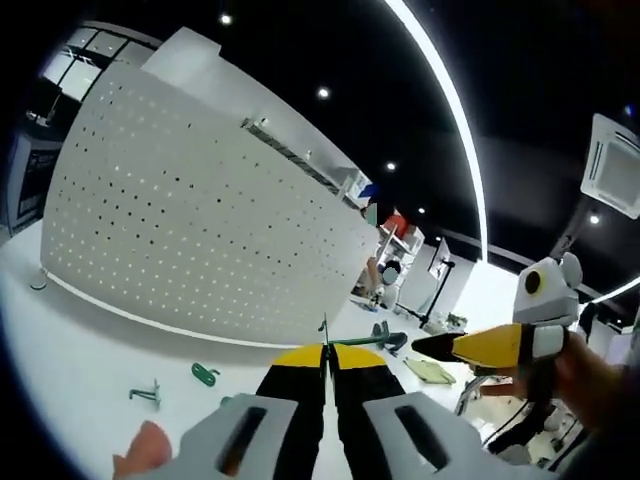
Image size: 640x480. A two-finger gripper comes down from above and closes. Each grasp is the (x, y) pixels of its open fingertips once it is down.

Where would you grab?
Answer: [[193, 384], [213, 371]]

